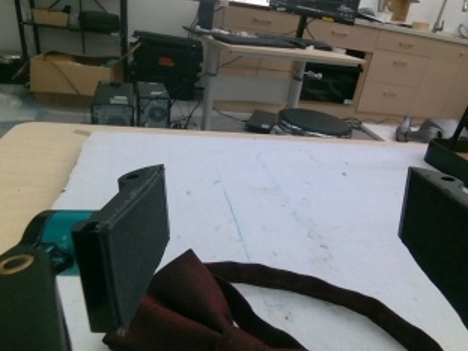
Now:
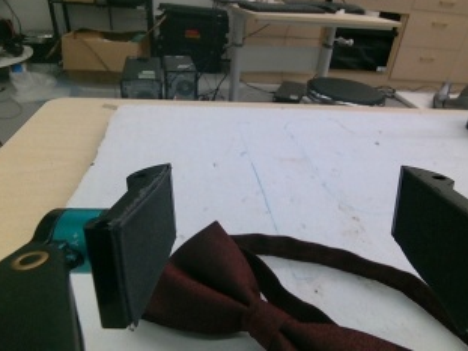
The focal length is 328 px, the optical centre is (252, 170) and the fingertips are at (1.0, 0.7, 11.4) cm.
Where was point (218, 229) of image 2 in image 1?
[193, 257]
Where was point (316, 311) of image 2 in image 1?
[287, 336]
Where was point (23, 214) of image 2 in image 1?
out of view
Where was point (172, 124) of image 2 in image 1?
[146, 152]
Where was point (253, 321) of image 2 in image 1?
[226, 348]
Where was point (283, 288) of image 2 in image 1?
[255, 315]
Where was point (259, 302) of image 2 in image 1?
[232, 329]
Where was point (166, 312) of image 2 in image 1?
[138, 341]
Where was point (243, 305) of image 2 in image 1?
[216, 332]
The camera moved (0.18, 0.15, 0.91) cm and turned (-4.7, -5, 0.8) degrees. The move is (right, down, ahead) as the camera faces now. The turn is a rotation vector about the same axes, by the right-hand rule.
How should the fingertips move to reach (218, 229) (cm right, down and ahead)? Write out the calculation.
Same point in image 1: (193, 257)
Lens distortion: small
With the camera's turn undone = (193, 257) rotated by (4.7, 5, -0.8) degrees = (224, 229)
Shift in x = 224 - 218 = 6 px, too small to triangulate
Depth by eye: about 16.4 cm
Right of the camera = (x - centre x) * depth / focal length = (218 - 252) * 16.4 / 328 = -1.7 cm
Down from the camera = (y - centre y) * depth / focal length = (229 - 170) * 16.4 / 328 = 2.9 cm
From the fingertips = (right, down, depth) - fingertips = (-1.7, 2.9, 16.4) - (1.0, 0.7, 11.4) = (-2.7, 2.2, 5.0) cm
Between the fingers? no
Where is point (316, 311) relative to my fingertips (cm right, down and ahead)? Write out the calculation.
Same point in image 1: (287, 336)
Lens distortion: small
With the camera's turn undone = (287, 336) rotated by (4.7, 5, -0.8) degrees = (317, 305)
Shift in y = 305 - 311 = -6 px, too small to triangulate
Depth by eye: about 15.9 cm
Right of the camera = (x - centre x) * depth / focal length = (316 - 252) * 15.9 / 328 = 3.1 cm
Down from the camera = (y - centre y) * depth / focal length = (311 - 170) * 15.9 / 328 = 6.8 cm
From the fingertips = (right, down, depth) - fingertips = (3.1, 6.8, 15.9) - (1.0, 0.7, 11.4) = (2.1, 6.1, 4.5) cm
Between the fingers? no
